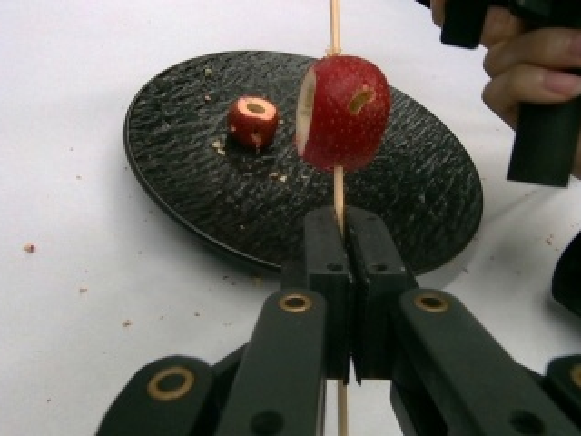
**Calculate the distance from the dark plate located at (187, 195) to the surface at (258, 53). I need it in millimeters. No need to be exact. Leave out the unit.**
158

**Measure the straight-line distance from the surface at (260, 55) to the surface at (229, 202). I need it in millimeters. No need to be exact. Leave out the unit.**
151

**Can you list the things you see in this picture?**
I see black gripper jaws, a thin stick with a red fruit piece on it, a dark plate with a smaller red piece, a white surface with crumbs, and a hand by some black equipment.

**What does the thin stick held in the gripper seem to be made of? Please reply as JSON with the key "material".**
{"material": "wood"}

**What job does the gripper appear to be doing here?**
It seems to be holding a skewer while pieces of red fruit are threaded onto it.

**What's the distance to the dark plate located at (187, 195) from the camera position in millimeters? No need to be exact. Leave out the unit.**
184

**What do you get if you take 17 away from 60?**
Taking 17 away from 60 leaves 43.

